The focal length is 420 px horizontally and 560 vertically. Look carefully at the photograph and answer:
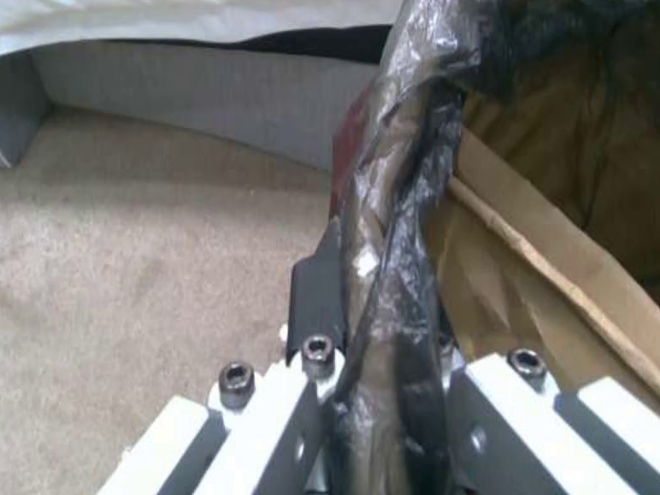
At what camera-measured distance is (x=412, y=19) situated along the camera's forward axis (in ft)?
0.413

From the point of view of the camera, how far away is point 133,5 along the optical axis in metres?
0.478

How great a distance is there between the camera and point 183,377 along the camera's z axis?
0.542 meters

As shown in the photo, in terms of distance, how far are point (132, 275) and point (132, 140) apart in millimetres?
231

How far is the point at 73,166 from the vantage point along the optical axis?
0.700 metres

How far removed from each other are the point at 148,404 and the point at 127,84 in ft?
1.417

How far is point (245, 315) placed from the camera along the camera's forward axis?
59.3 cm

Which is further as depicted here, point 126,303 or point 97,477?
point 126,303

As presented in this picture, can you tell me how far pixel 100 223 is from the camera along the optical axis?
648 millimetres

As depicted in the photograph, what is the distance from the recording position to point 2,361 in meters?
0.530

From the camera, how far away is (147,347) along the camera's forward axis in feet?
1.830

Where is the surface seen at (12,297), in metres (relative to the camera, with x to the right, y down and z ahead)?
(-0.452, 0.053, 0.575)

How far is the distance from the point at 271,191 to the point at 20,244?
39.0 cm

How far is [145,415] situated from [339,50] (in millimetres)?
443

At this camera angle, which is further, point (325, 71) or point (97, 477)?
point (325, 71)

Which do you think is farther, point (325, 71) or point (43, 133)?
point (43, 133)

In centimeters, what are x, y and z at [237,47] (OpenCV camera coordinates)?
(-14.4, -23.4, 63.6)

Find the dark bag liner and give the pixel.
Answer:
(403, 206)
